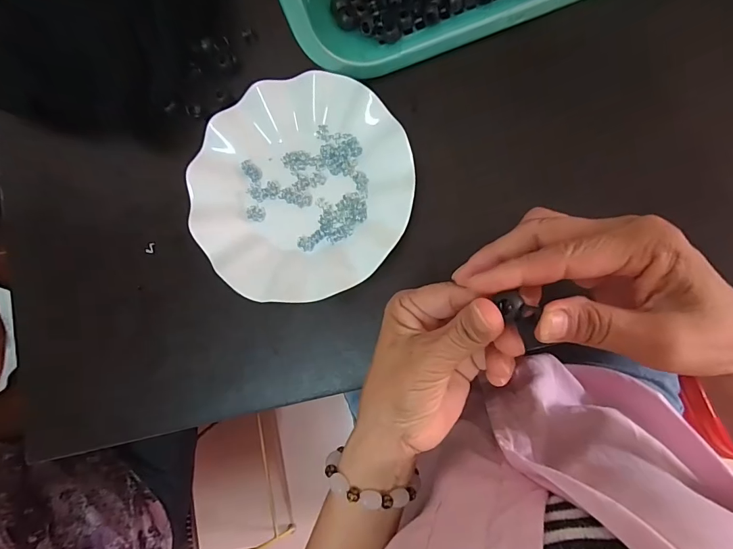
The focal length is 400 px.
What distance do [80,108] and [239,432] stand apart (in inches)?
29.84

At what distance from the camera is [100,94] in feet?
1.140

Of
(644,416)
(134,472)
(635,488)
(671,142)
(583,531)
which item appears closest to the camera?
(583,531)

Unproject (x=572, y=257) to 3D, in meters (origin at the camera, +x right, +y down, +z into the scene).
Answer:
(0.096, -0.008, 0.185)

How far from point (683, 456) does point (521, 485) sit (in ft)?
0.679

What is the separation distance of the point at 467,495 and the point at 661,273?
0.495 feet

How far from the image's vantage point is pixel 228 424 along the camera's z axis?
0.891m

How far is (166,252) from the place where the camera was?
36.1 centimetres

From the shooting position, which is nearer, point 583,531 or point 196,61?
point 583,531

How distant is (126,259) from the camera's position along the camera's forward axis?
1.158 feet

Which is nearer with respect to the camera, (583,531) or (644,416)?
(583,531)

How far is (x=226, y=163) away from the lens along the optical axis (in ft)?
1.134

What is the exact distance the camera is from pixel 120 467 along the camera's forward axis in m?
0.626

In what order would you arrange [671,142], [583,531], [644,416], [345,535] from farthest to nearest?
[644,416] > [671,142] > [345,535] > [583,531]

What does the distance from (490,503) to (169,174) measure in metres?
0.361

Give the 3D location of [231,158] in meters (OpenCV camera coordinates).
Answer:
(-0.118, -0.101, 0.347)

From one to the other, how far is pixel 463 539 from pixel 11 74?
482 mm

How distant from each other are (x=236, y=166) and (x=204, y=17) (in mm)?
139

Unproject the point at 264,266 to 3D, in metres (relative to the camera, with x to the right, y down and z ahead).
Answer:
(-0.084, -0.007, 0.326)

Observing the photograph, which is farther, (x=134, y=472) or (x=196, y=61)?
(x=134, y=472)

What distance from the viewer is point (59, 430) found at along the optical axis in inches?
13.69

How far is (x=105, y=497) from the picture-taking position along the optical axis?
1.899 ft

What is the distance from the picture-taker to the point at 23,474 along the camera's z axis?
52.2 cm
